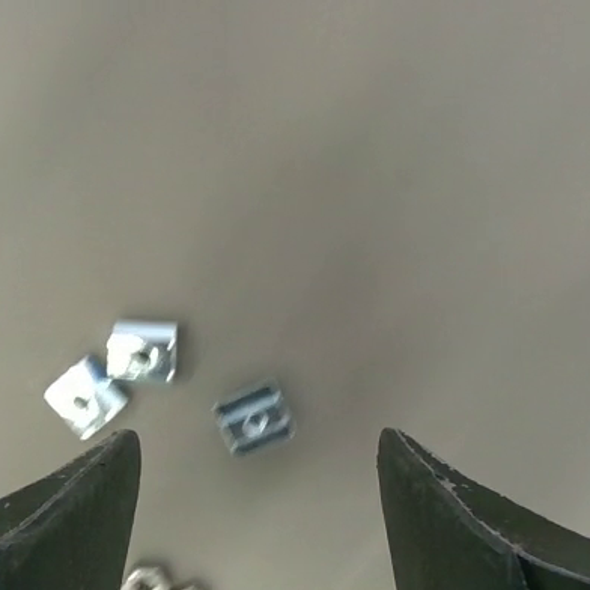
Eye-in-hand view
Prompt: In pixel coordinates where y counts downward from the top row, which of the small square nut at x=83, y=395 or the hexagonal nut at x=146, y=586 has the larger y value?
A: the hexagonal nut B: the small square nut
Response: A: the hexagonal nut

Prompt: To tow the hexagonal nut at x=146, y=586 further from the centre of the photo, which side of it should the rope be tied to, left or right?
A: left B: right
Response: A: left

